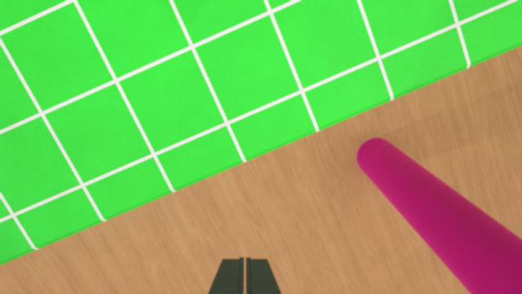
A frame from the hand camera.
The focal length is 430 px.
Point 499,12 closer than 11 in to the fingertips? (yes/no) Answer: Yes
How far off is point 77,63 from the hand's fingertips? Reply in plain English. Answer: roughly 4.1 in
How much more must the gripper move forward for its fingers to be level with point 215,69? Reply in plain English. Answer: 1.8 in ahead.
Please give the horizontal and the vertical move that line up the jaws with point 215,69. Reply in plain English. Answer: I'd say 0.5 in left and 2.6 in up.
